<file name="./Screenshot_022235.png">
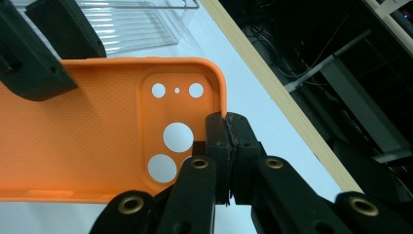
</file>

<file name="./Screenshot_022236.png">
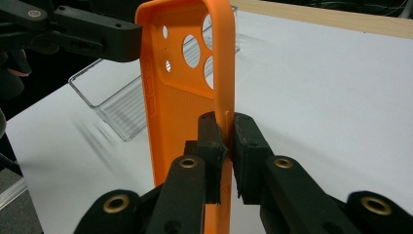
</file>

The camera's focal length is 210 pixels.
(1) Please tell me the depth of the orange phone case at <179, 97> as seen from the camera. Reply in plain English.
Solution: The orange phone case at <179, 97> sits 11.4 cm from the camera.
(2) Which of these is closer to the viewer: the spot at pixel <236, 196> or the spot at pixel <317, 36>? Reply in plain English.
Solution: In the comparison between the spot at pixel <236, 196> and the spot at pixel <317, 36>, the closer to the camera is the spot at pixel <236, 196>.
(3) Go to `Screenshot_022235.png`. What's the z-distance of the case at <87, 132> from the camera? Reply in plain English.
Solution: The range from the camera to the case at <87, 132> is 10.1 cm.
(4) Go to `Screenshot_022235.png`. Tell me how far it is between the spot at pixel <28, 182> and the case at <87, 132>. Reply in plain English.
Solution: The segment joining the spot at pixel <28, 182> and the case at <87, 132> has a length of 4.6 cm.
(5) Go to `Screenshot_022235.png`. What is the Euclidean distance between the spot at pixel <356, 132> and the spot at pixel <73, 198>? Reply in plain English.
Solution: The distance separating the spot at pixel <356, 132> and the spot at pixel <73, 198> is roughly 224.8 cm.
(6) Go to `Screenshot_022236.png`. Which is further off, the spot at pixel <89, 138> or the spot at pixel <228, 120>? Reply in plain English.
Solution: From the camera's viewpoint, the farther of the spot at pixel <89, 138> and the spot at pixel <228, 120> is the spot at pixel <89, 138>.
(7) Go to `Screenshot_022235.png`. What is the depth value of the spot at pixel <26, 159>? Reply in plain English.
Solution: The camera depth at the spot at pixel <26, 159> is 10.6 cm.
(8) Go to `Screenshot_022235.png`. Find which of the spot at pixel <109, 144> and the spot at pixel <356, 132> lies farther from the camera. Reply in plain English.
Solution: Given the spot at pixel <109, 144> and the spot at pixel <356, 132>, the farther one from the lens is the spot at pixel <356, 132>.
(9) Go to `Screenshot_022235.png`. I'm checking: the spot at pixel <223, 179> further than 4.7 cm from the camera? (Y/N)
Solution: Y
